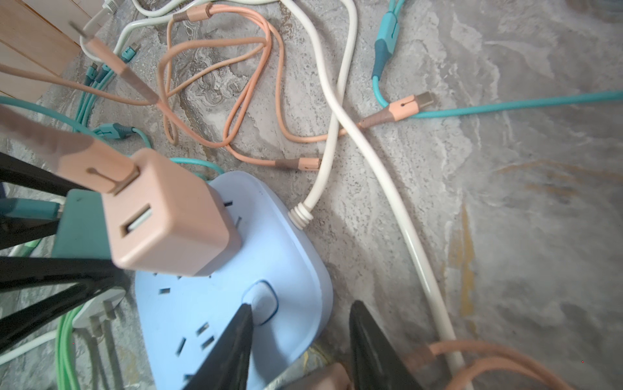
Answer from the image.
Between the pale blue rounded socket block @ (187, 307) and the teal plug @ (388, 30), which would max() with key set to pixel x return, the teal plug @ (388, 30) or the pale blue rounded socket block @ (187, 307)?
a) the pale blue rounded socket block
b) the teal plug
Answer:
b)
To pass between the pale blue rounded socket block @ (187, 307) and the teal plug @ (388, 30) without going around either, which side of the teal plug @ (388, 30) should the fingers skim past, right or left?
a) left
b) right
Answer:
a)
